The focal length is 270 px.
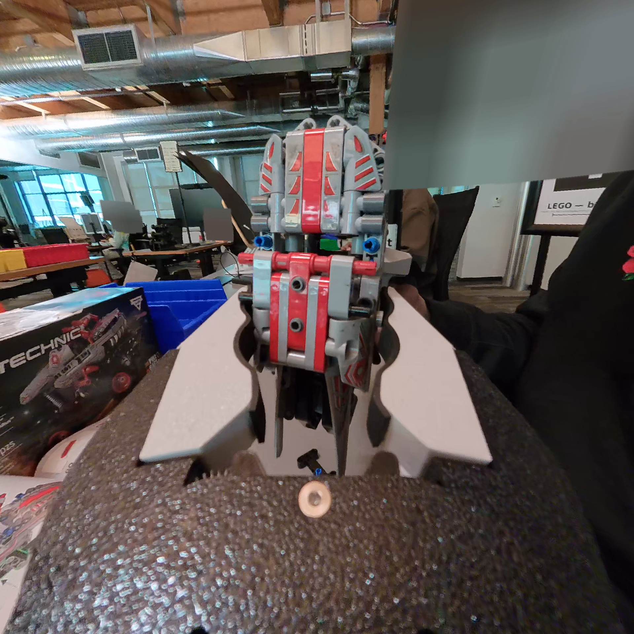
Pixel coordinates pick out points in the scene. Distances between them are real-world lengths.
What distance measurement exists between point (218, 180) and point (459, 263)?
3.70 m

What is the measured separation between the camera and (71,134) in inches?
194.86

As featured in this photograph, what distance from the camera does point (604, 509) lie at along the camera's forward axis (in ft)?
0.64

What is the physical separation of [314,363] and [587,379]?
288 mm

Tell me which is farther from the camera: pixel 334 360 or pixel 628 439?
pixel 628 439

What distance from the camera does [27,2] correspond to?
8.880ft

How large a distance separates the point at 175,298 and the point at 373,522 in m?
0.73

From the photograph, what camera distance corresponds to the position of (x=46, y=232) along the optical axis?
14.206 ft

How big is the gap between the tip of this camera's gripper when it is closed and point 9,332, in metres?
0.31

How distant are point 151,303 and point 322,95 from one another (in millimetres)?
5334

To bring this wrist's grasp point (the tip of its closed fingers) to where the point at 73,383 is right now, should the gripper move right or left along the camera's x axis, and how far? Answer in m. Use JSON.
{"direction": "left", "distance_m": 0.280}

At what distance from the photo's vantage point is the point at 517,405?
300 mm

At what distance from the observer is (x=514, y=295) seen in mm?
3199

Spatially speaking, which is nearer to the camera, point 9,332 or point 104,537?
point 104,537

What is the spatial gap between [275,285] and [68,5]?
549.6cm

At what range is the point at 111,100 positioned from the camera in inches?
189.35

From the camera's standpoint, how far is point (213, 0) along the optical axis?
308.7cm

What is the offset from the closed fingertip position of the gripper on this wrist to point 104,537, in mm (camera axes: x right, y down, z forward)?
(-39, 55, -104)

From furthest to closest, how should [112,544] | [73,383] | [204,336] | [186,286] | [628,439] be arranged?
[186,286] → [73,383] → [628,439] → [204,336] → [112,544]

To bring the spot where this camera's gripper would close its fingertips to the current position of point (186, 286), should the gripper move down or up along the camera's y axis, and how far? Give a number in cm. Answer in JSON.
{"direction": "up", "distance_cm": 6.1}

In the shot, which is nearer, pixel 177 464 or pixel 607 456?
pixel 177 464

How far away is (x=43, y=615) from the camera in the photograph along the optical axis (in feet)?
0.13

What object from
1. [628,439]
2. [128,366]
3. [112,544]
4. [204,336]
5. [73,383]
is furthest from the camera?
[128,366]

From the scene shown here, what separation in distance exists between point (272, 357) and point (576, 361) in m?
0.31

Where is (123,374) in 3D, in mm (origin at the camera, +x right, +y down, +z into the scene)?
(-277, 82, 381)

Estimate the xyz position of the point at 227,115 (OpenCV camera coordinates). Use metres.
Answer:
(-1.626, -3.676, 4.842)

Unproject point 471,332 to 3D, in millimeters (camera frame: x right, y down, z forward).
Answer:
(174, 18, 299)
